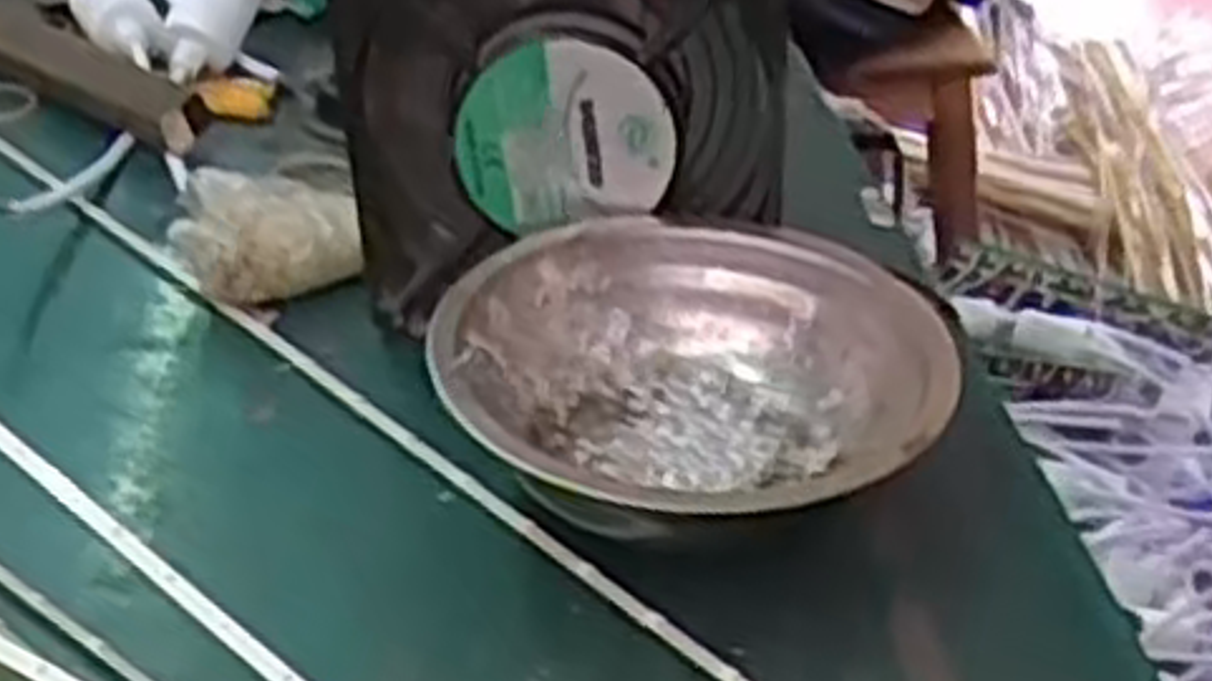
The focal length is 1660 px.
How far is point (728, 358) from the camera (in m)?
0.401
